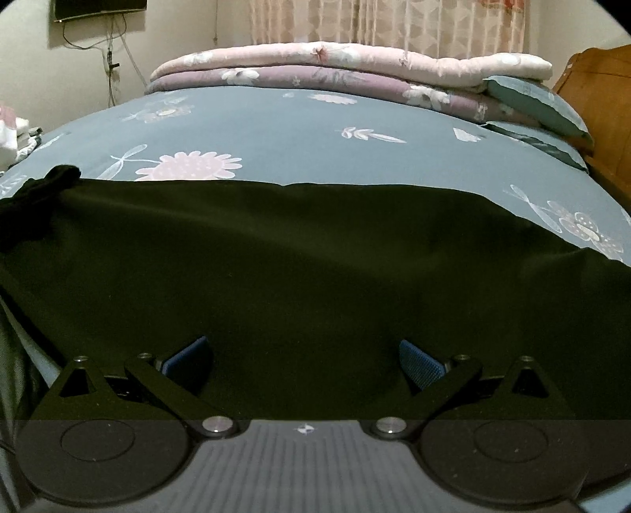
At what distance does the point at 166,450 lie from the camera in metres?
0.047

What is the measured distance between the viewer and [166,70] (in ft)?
3.813

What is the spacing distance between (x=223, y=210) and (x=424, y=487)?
227 mm

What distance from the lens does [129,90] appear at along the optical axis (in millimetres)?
1479

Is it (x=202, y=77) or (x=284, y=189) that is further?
(x=202, y=77)

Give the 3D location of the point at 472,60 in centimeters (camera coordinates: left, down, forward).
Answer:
(-56.6, -72.1, 68.7)

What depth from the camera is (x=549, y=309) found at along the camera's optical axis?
0.159 meters

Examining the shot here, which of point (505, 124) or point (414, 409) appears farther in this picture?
point (505, 124)

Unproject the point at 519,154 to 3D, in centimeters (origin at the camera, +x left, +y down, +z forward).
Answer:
(-52.4, -29.1, 54.0)

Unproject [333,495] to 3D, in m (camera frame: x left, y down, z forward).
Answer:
(-0.004, 0.038, 0.039)

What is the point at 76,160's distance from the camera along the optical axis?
40.8 centimetres

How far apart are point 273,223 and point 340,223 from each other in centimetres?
5.1

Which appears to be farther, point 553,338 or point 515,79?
point 515,79

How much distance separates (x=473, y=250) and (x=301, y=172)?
0.673ft

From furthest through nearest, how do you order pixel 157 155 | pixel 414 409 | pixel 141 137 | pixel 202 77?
pixel 202 77, pixel 141 137, pixel 157 155, pixel 414 409

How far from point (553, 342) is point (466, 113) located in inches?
37.83

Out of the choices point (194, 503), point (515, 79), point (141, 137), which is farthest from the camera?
point (515, 79)

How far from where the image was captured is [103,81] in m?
1.262

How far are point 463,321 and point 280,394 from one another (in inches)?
4.64

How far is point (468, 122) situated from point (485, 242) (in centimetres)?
79.7

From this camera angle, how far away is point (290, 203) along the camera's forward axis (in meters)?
0.237

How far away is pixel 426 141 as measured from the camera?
1.564 feet

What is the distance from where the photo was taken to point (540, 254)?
0.652ft
